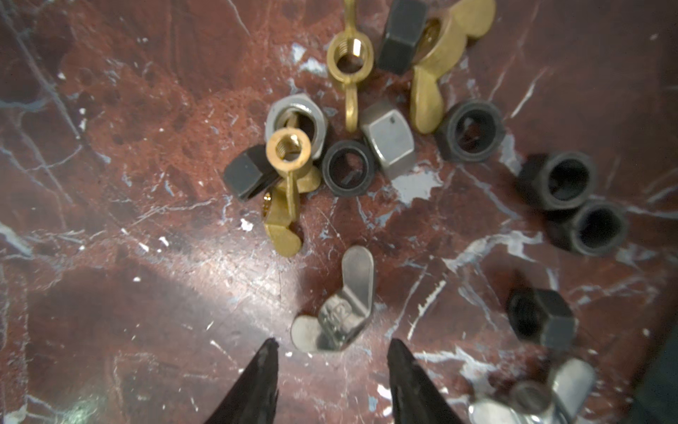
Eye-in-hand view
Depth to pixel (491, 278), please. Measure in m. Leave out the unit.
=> 0.109
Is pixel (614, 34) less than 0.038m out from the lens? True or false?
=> false
